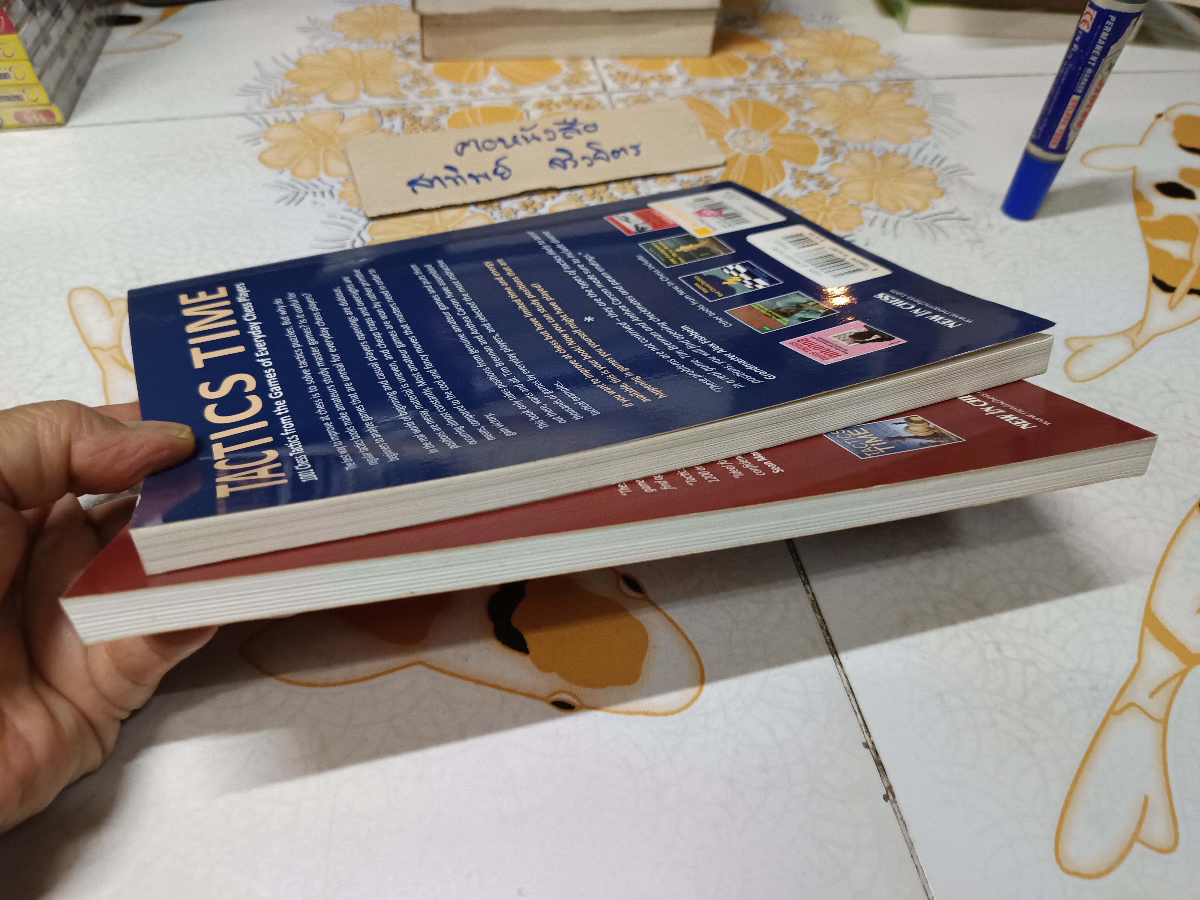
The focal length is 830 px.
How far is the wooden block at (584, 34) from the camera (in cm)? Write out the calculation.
Opposite edges: (421, 30), (715, 30)
Real span ~ 18.8 cm
Apparent span = 715 - 421 = 294 px
Distance = focal length * real span / apparent span = 830 * 18.8 / 294 = 53.1 cm
